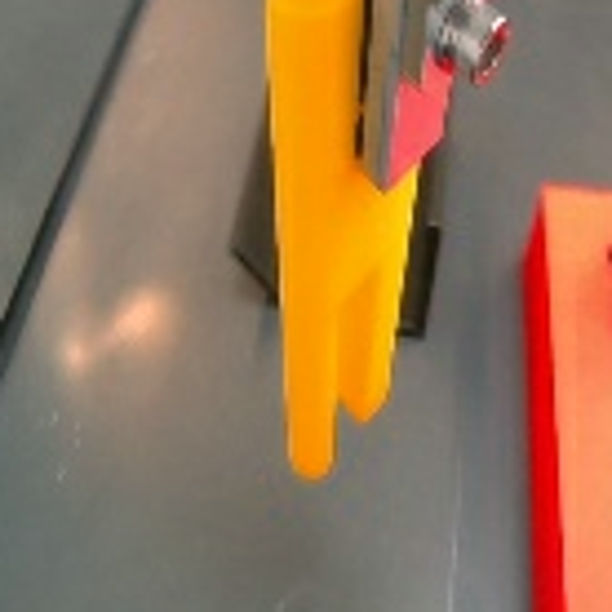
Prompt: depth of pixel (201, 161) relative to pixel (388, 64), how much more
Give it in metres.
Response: 0.310

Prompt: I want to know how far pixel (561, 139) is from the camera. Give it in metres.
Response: 0.435

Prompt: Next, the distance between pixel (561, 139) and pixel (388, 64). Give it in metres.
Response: 0.348

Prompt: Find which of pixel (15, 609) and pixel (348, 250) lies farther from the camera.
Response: pixel (15, 609)

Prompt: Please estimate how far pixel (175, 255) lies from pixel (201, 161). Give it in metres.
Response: 0.055

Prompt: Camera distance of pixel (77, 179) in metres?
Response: 0.429

